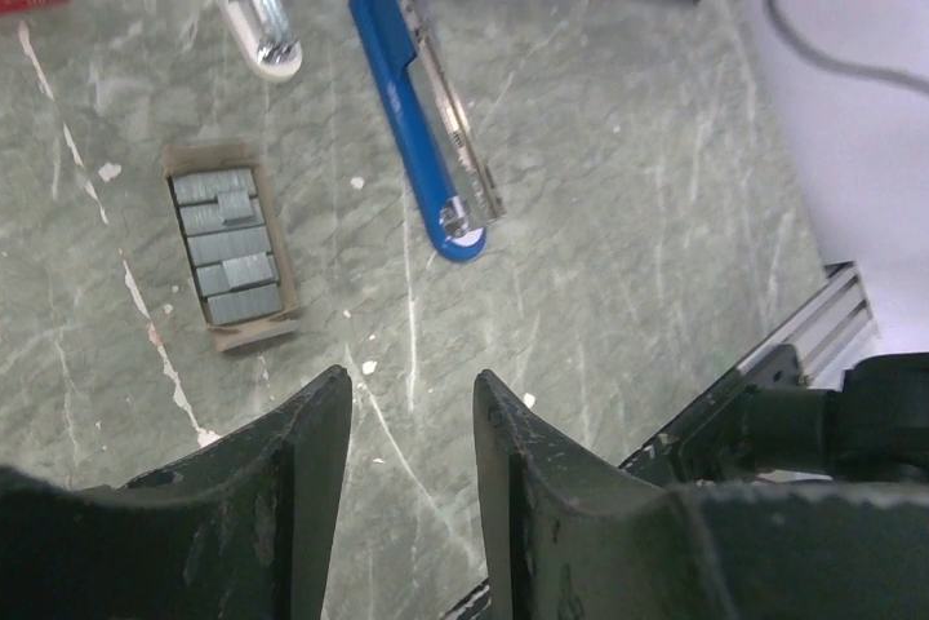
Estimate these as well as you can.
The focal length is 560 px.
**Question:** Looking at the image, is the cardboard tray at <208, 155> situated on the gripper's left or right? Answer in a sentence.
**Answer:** Compared with the jaws, the cardboard tray at <208, 155> is off to the left.

